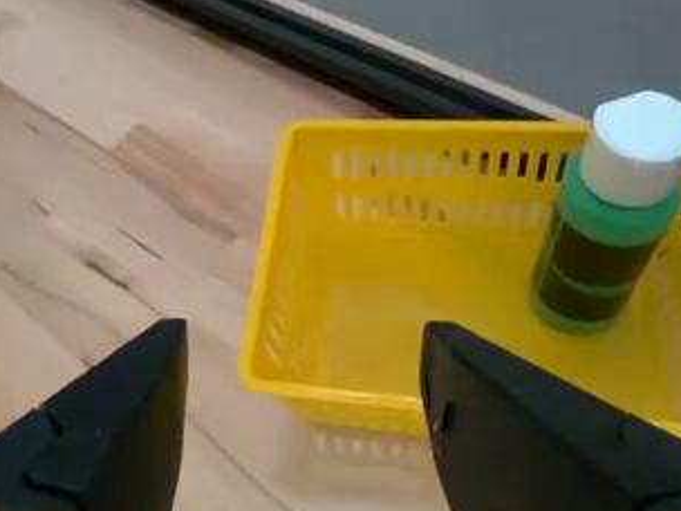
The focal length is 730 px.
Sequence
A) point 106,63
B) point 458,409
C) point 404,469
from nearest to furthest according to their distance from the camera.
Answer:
point 458,409, point 404,469, point 106,63

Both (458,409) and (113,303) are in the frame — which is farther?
(113,303)

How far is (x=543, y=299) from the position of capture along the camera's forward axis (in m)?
0.28

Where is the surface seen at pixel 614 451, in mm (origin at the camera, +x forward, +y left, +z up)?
(70, -24, -18)

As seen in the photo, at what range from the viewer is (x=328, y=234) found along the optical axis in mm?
313

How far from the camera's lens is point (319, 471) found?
26.8 centimetres

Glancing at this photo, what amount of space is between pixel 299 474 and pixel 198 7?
0.853 ft

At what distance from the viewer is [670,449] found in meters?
0.07

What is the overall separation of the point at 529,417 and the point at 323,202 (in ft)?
0.77

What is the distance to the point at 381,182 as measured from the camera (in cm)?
29.9

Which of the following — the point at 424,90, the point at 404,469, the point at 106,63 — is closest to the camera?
the point at 404,469

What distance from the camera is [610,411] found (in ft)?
0.26

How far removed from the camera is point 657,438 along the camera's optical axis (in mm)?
74

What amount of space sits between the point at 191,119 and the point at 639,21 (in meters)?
1.46

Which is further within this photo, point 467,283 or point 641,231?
point 467,283

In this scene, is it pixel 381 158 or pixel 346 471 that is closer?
pixel 346 471

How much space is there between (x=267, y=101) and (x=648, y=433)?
319 mm

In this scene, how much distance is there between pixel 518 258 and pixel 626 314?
4.5cm

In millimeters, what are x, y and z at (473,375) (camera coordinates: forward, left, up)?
(89, -15, -14)

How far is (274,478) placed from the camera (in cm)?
26.7

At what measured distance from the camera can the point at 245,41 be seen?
39.8 centimetres

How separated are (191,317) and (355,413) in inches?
3.77

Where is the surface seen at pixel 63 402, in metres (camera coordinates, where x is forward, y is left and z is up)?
(0.074, 0.029, -0.016)
